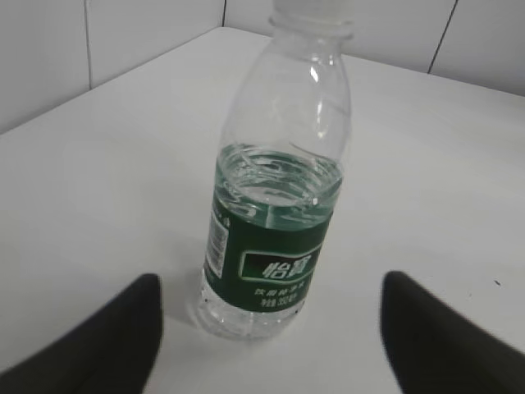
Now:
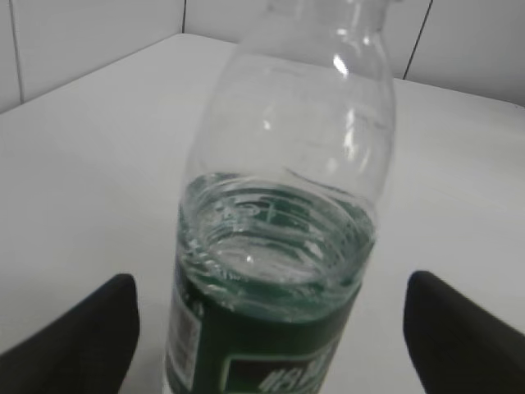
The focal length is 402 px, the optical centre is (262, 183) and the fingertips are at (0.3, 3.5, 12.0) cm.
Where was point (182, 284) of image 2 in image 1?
[217, 209]
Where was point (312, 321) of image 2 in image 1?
[296, 231]
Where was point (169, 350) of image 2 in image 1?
[207, 256]
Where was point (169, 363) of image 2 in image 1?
[207, 264]
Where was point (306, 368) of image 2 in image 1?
[293, 264]
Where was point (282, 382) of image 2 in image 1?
[277, 271]
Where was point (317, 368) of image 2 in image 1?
[301, 267]
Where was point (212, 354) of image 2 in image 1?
[234, 250]
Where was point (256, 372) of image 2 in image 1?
[261, 263]
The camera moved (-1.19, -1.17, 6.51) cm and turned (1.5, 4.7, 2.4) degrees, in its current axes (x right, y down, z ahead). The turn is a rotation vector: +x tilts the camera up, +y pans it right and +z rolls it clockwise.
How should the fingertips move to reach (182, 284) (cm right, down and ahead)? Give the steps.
In image 1: (217, 209)
Lens distortion: small
Corrected for the turn = (217, 209) rotated by (-1.5, -4.7, -2.4) degrees = (184, 223)
Parallax in y = 223 - 284 = -61 px
Pixels from centre = 223 - 183 = 40 px
Depth = (focal length · move down - pixels from centre · move ahead) / parallax = (402 · (-1.17) - 40 · 6.51) / (-61) = (-470.34 - 260.4) / (-61) = -730.74 / (-61) = 12.0 cm
Right of the camera = (x - centre x) · depth / focal length = (182 - 262) · 12.0 / 402 = -2.4 cm
Down from the camera = (y - centre y) · depth / focal length = (284 - 183) · 12.0 / 402 = 3.0 cm
From the fingertips = (right, down, depth) - fingertips = (-2.4, 3.0, 12.0) - (0.3, 3.5, 12.0) = (-2.7, -0.5, 0.0) cm
Would the fingertips close on that exact spot? maybe
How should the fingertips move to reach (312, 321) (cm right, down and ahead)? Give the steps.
In image 1: (296, 231)
Lens distortion: small
Corrected for the turn = (296, 231) rotated by (-1.5, -4.7, -2.4) degrees = (265, 241)
Parallax in y = 241 - 321 = -80 px
Pixels from centre = 241 - 183 = 58 px
Depth = (focal length · move down - pixels from centre · move ahead) / parallax = (402 · (-1.17) - 58 · 6.51) / (-80) = (-470.34 - 377.58) / (-80) = -847.92 / (-80) = 10.6 cm
Right of the camera = (x - centre x) · depth / focal length = (312 - 262) · 10.6 / 402 = 1.3 cm
Down from the camera = (y - centre y) · depth / focal length = (321 - 183) · 10.6 / 402 = 3.6 cm
From the fingertips = (right, down, depth) - fingertips = (1.3, 3.6, 10.6) - (0.3, 3.5, 12.0) = (1.0, 0.1, -1.4) cm
Would the fingertips close on that exact spot? yes
